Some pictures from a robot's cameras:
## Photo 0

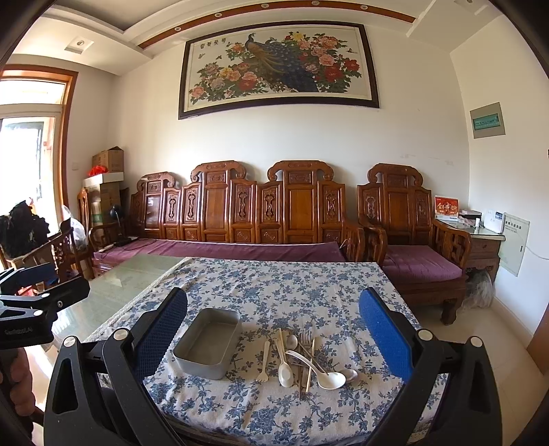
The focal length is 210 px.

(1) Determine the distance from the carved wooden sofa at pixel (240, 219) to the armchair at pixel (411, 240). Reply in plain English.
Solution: Measured point to point, the carved wooden sofa at pixel (240, 219) and the armchair at pixel (411, 240) are 1.44 m apart.
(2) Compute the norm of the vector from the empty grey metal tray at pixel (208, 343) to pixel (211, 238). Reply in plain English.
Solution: As the crow flies, the empty grey metal tray at pixel (208, 343) to pixel (211, 238) is 1.33 m.
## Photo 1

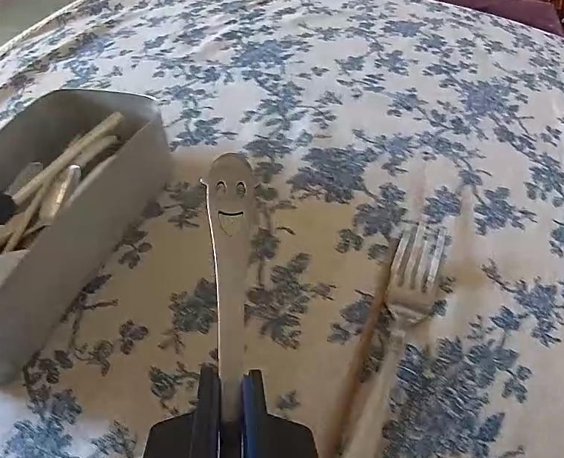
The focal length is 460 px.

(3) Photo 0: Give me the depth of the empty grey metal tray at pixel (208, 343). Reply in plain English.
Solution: The distance from the camera to the empty grey metal tray at pixel (208, 343) is 0.49 m.
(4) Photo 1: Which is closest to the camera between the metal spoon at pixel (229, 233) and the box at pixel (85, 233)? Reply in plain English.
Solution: Of the metal spoon at pixel (229, 233) and the box at pixel (85, 233), nearest the camera position is the metal spoon.
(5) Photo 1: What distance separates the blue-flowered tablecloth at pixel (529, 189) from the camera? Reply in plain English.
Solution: The estimated depth of the blue-flowered tablecloth at pixel (529, 189) from the camera is 0.31 m.
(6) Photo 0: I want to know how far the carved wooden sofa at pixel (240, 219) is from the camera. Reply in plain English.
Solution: The distance from the camera to the carved wooden sofa at pixel (240, 219) is 1.71 m.
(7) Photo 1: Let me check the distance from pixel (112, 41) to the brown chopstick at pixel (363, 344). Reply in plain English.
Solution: Pixel (112, 41) and the brown chopstick at pixel (363, 344) are 0.49 m apart.
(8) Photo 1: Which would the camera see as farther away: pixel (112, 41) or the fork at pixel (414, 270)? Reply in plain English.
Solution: Checking pixel (112, 41) against the fork at pixel (414, 270), the farther from the camera turns out to be pixel (112, 41).
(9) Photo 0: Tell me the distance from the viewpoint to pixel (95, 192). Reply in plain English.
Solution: Seen from the camera, pixel (95, 192) lies at a depth of 1.55 m.
